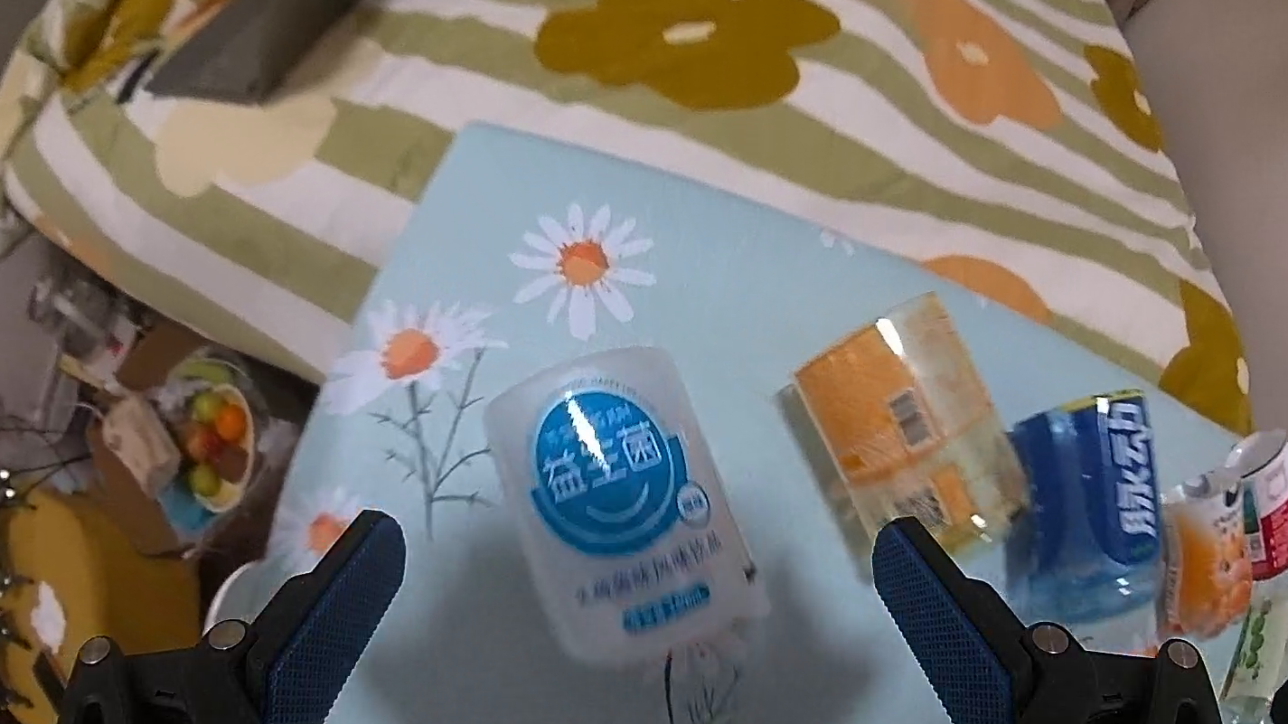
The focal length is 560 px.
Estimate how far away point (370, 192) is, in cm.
43.6
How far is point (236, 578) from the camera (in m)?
0.131
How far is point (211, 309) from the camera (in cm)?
48.6
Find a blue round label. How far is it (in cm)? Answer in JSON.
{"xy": [612, 480], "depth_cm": 12.8}
